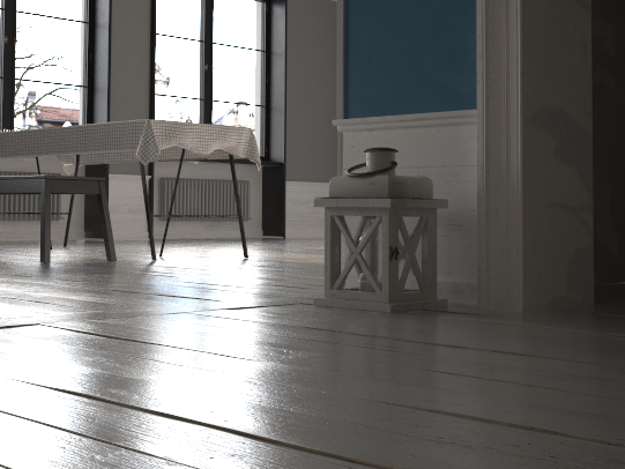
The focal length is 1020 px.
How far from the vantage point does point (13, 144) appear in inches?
255

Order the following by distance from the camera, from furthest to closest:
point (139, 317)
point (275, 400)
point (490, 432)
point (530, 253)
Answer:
point (530, 253), point (139, 317), point (275, 400), point (490, 432)

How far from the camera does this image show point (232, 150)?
240 inches

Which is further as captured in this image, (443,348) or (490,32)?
(490,32)

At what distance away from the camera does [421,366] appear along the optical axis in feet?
6.37

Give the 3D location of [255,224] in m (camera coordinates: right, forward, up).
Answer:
(-0.60, 10.84, 0.11)

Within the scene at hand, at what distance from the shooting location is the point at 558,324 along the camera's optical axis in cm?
272

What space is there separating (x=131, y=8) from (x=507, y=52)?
6.71 m

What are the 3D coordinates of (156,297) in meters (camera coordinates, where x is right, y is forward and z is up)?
(-0.51, 3.31, -0.20)

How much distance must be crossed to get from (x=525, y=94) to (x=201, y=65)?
7445mm

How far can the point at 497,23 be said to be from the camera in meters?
3.04

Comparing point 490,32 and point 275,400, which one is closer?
point 275,400

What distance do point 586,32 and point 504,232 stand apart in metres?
0.74

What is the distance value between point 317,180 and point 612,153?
6855 mm

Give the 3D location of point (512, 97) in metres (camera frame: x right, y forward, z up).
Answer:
(0.58, 3.02, 0.40)

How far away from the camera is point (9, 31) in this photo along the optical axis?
335 inches

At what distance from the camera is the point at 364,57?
3421 millimetres

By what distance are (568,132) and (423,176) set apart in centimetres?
46

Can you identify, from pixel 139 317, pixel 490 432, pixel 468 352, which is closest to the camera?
pixel 490 432

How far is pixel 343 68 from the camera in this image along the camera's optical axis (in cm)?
348

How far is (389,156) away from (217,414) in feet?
5.78

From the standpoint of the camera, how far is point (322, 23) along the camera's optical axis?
11145 mm

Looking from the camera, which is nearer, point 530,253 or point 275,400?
point 275,400
